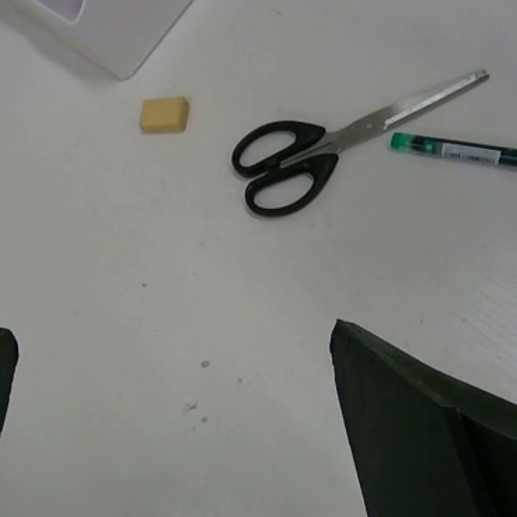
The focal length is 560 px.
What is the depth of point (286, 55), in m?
0.378
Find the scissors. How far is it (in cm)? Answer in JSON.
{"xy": [299, 166], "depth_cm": 34.2}
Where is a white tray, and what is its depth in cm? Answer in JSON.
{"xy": [126, 4], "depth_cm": 38.5}
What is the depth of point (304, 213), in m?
0.340
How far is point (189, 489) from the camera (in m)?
0.322
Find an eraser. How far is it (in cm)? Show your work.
Location: (164, 115)
Opposite edges: (140, 114), (188, 114)
Span in the image = 188 - 140 = 48 px
Actual span ≈ 3.6 cm
Depth = focal length * actual span / span in the image = 560 * 3.6 / 48 = 42.0 cm
